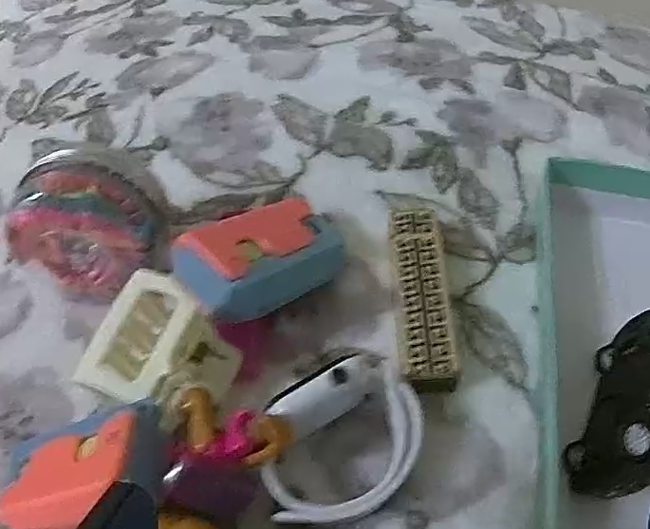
How far from the camera would you say the doll at (x=211, y=477) is? [centimetres] Roughly is fine. Leave out the unit.
Answer:
17
What's the depth to the round colourful tin at (x=83, y=224)? [centimetres] Roughly is fine. Leave out the unit.
Answer:
21
closer one? the black toy car at (x=629, y=420) / the surface at (x=55, y=249)
Answer:
black toy car at (x=629, y=420)
distance from camera to the white watch at (x=321, y=395)? [centimetres] Roughly is fine. Leave out the unit.
Answer:
19
